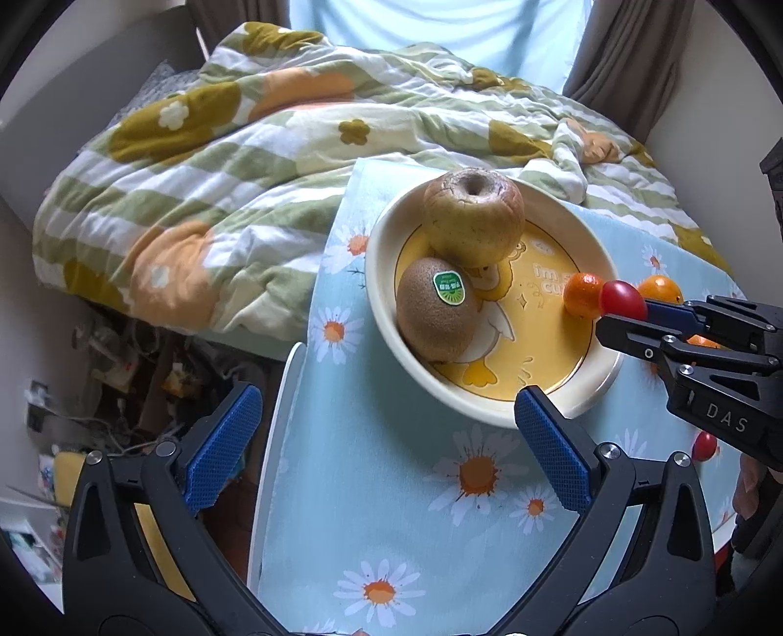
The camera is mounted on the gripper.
Input: If a tool must reach the kiwi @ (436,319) from the side not facing the red tomato @ (621,299), is that left or right, from the camera's view?
Output: Left
Input: If I tell someone standing where the camera is to look right of the red tomato @ (621,299) to find the kiwi, is that correct advice?
Output: No
